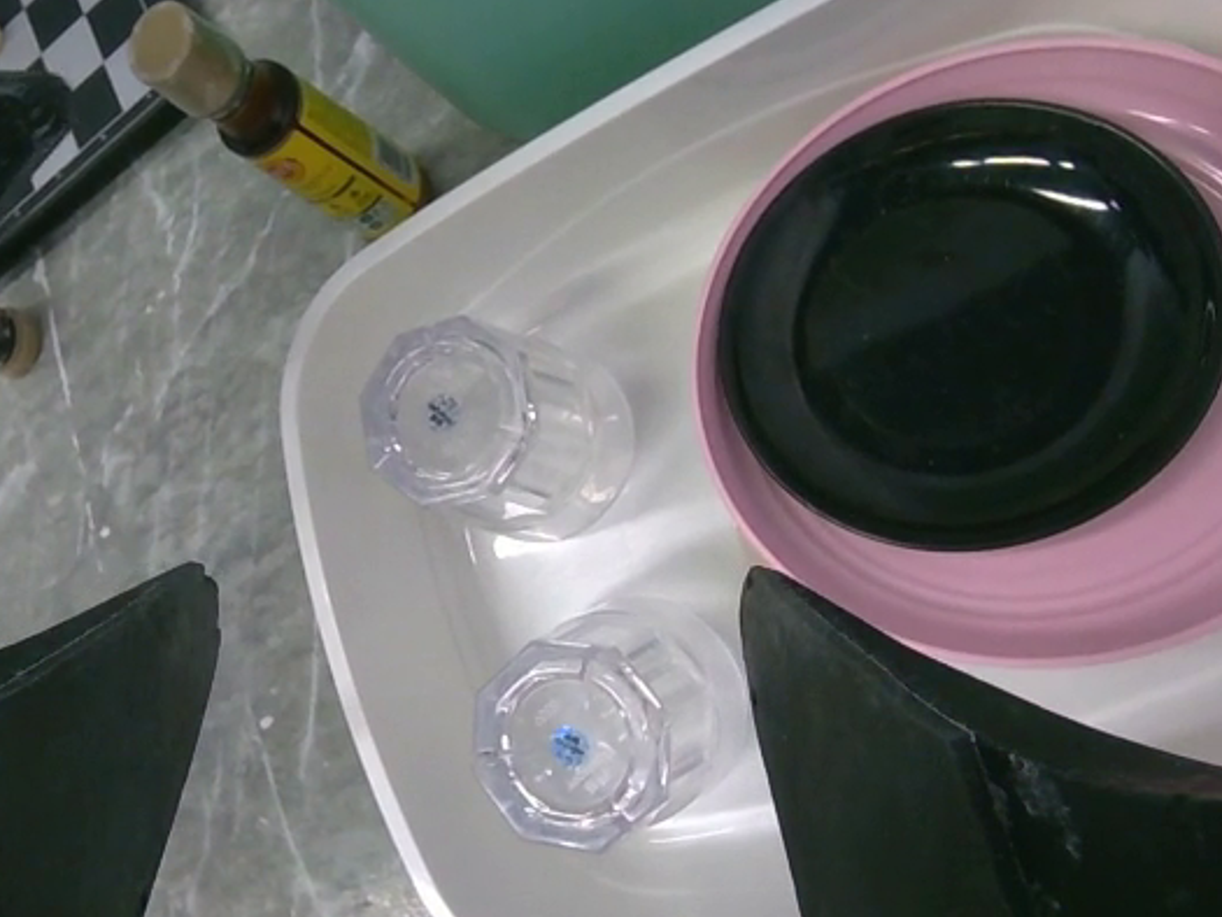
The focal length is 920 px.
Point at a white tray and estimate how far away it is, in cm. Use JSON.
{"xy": [580, 243], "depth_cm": 36.4}
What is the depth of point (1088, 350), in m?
0.285
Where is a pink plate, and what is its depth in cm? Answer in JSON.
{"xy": [1139, 580], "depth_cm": 28.1}
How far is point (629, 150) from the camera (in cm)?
32.2
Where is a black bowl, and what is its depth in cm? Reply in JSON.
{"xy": [974, 315], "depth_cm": 30.2}
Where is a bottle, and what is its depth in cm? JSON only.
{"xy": [271, 117], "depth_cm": 32.7}
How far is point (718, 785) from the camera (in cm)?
34.5
